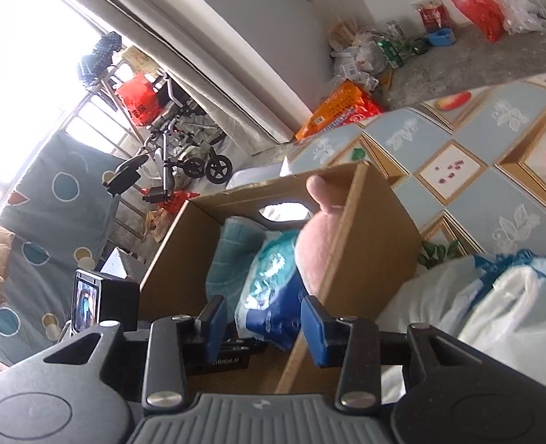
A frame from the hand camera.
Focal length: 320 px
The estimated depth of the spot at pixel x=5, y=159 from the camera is 1817 mm.
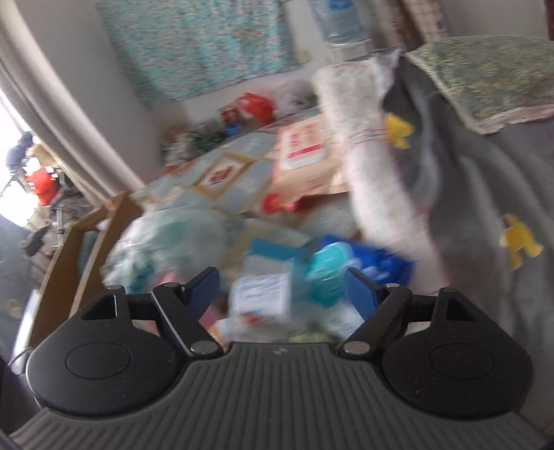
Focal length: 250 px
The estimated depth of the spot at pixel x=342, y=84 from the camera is 404 mm.
